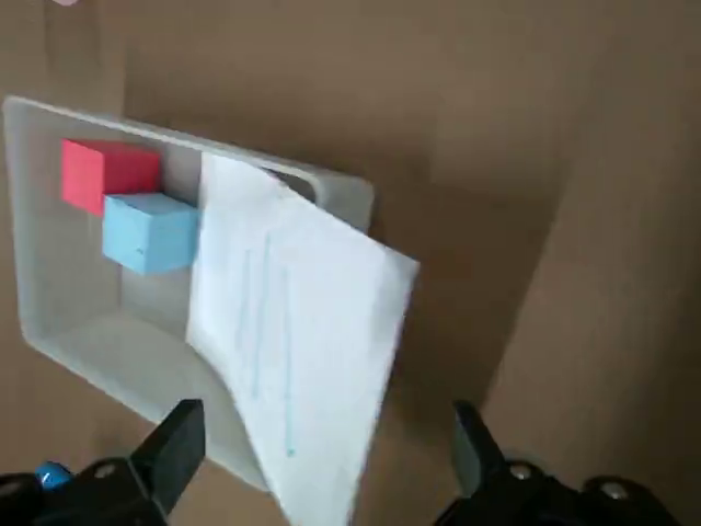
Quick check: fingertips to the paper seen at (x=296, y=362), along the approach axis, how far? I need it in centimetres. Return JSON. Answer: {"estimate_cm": 11.4}
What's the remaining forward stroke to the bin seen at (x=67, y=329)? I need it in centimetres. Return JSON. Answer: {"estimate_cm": 29.3}
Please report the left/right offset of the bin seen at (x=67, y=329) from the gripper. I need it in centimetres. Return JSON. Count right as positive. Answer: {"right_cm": -30.7}
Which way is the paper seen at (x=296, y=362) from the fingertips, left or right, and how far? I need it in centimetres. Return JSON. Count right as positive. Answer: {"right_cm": -3.0}
